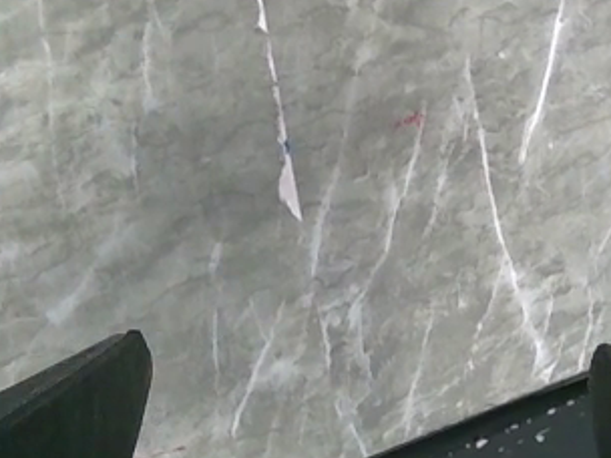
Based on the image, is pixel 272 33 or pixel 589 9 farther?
pixel 589 9

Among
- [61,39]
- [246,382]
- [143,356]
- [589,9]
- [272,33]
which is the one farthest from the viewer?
[589,9]

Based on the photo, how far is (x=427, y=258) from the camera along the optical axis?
30.7 cm

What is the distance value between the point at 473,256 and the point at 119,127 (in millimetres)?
145

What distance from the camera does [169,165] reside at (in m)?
0.266

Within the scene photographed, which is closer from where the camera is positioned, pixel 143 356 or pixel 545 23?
pixel 143 356

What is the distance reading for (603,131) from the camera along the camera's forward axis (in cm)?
32.7

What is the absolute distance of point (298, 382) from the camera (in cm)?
29.7

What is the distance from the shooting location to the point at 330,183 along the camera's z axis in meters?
0.287

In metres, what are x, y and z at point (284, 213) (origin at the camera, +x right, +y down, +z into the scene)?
(-0.007, -0.005, 0.283)

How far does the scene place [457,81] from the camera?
29.7 centimetres

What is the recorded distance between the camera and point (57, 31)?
0.809ft

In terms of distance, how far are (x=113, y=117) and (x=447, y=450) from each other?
190mm

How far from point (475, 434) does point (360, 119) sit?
0.483 ft

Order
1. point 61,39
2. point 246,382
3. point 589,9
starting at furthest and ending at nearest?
point 589,9 > point 246,382 > point 61,39

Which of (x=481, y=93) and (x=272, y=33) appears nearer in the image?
(x=272, y=33)

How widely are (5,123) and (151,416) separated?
108 millimetres

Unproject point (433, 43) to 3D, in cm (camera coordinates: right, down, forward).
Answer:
(4.8, -6.9, 29.1)

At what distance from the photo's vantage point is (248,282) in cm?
28.3

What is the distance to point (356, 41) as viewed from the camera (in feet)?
0.919

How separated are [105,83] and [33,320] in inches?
3.09

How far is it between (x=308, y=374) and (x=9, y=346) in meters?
0.104

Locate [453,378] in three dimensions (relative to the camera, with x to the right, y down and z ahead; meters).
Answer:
(0.062, 0.063, 0.322)
